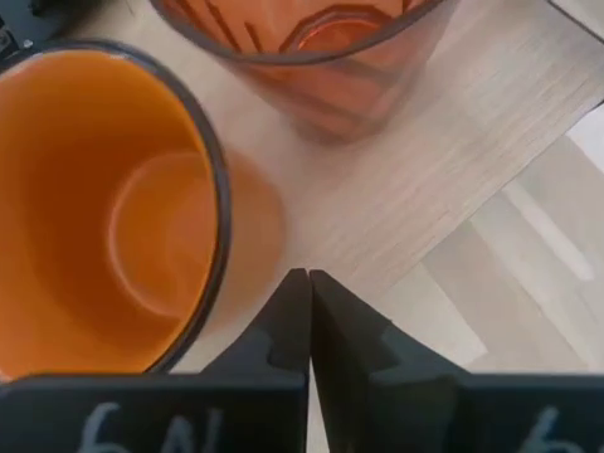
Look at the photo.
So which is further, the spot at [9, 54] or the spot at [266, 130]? the spot at [9, 54]
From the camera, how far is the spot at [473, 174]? roughly 7.3 inches
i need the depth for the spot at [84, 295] roughly 6.7 inches
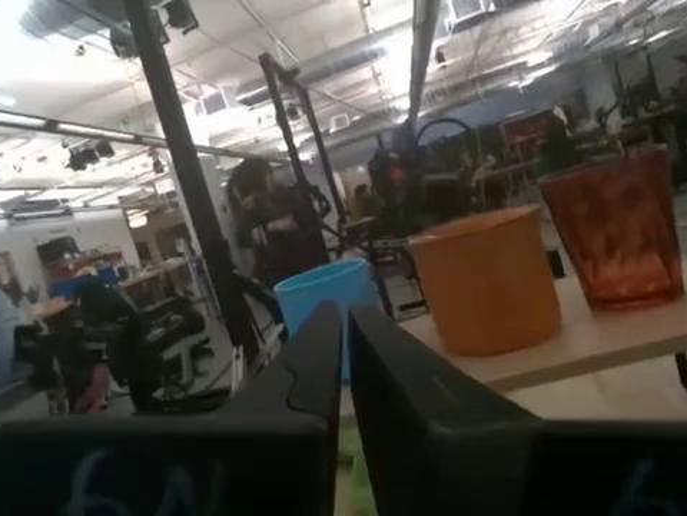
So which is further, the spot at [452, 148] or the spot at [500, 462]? the spot at [452, 148]
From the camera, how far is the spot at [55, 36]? roughly 105.8 inches
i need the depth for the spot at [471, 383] roughly 2.9 inches
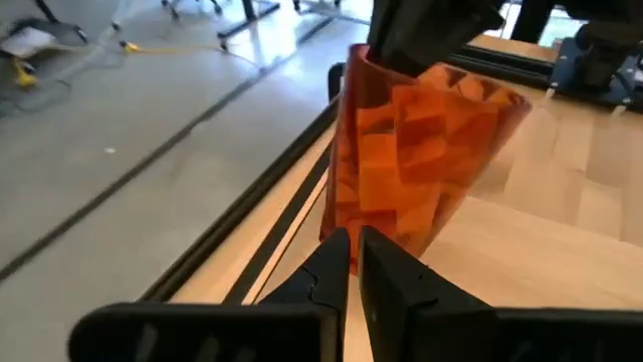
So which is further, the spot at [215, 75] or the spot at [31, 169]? the spot at [215, 75]
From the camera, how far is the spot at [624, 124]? roughly 20.8 inches
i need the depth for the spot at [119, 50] roughly 97.5 inches
